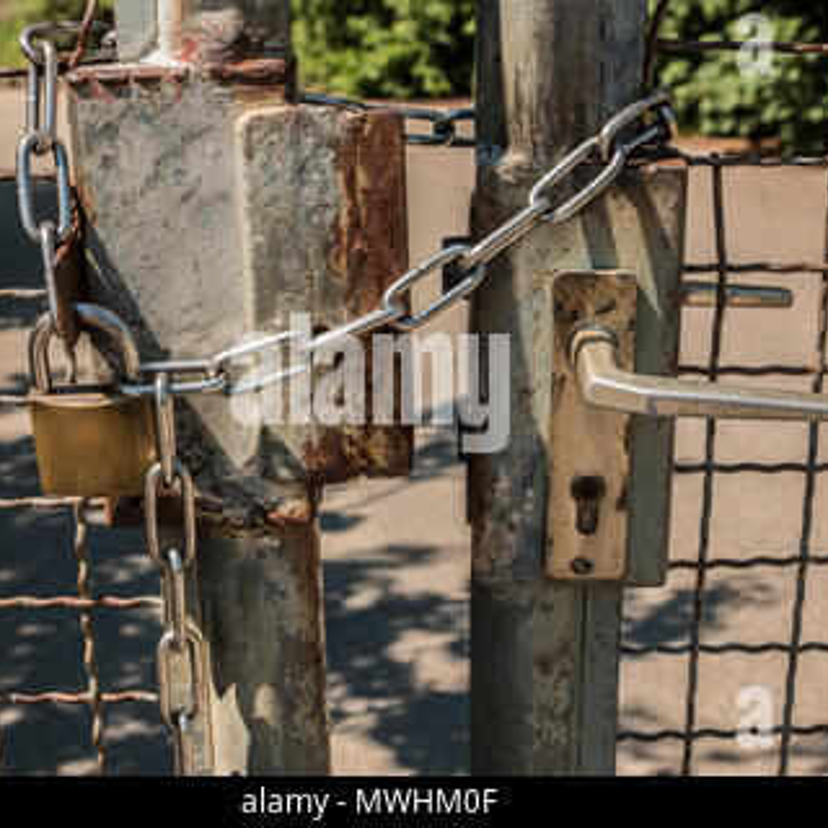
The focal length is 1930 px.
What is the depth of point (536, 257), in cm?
101.6
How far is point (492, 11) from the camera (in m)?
0.99
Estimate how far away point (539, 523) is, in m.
1.06
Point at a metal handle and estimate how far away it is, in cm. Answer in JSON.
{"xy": [684, 392], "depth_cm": 96.7}
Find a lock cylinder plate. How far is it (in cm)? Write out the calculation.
Pixel: (588, 441)
Opposite edges: (586, 580), (591, 272)
Apparent span = √((591 − 586)² + (580 − 272)²) = 308 px
True span ≈ 16.7 cm
Depth = focal length × true span / apparent span = 1930 × 16.7 / 308 = 104.6 cm
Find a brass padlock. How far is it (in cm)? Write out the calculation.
Pixel: (91, 420)
Opposite edges: (76, 306), (99, 495)
Apparent span = √((99 − 76)² + (495 − 306)²) = 190 px
True span ≈ 9.8 cm
Depth = focal length × true span / apparent span = 1930 × 9.8 / 190 = 99.5 cm
